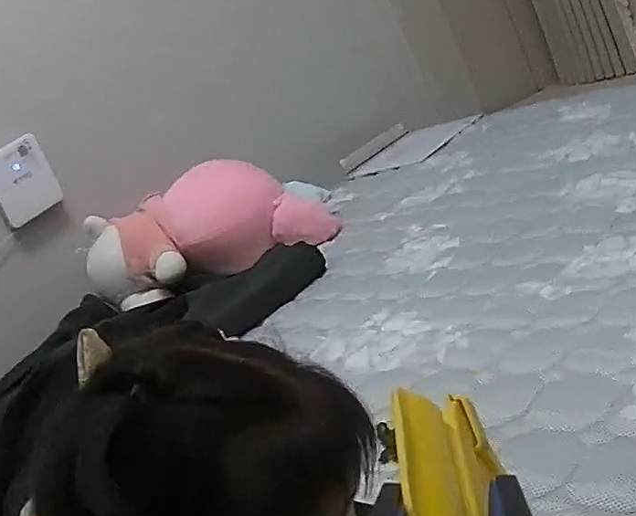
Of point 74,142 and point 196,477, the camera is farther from point 74,142.
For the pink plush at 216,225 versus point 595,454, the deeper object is the pink plush at 216,225.
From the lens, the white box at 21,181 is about 1.31 meters away.
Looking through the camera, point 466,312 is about 0.74 meters away.
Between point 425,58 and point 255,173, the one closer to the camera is point 255,173.
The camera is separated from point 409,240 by 1.06 meters.
